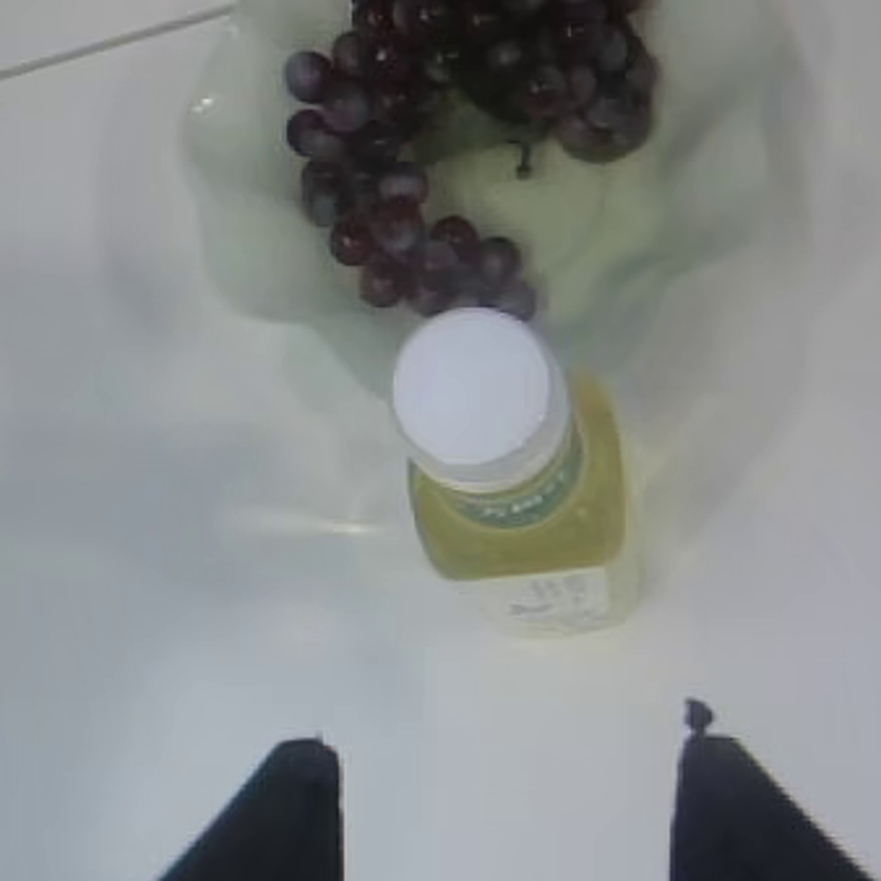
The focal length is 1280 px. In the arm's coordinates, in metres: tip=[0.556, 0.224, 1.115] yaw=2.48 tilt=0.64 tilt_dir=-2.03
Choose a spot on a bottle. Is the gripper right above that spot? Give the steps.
Bottle: at (504, 475)
Where the gripper would land: (634, 831)
Error right in the image ~ -0.021 m
Error up in the image ~ 0.079 m
Image right, in the arm's axes = (cos(yaw), sin(yaw)) = (cos(2.48), sin(2.48)) = (-0.789, 0.614)
Image up, in the arm's axes = (-sin(yaw), cos(yaw)) = (-0.614, -0.789)
Move = error right * image right + error up * image up = -0.021 * (-0.789, 0.614) + 0.079 * (-0.614, -0.789) = (-0.032, -0.075) m
Target = tip + move = (0.556, 0.224) + (-0.032, -0.075) = (0.524, 0.149) m
Distance to move = sqrt((-0.032)**2 + (-0.075)**2) = 0.082 m
Lined up (within 0.02 m)? 0.082 >= 0.02, so no
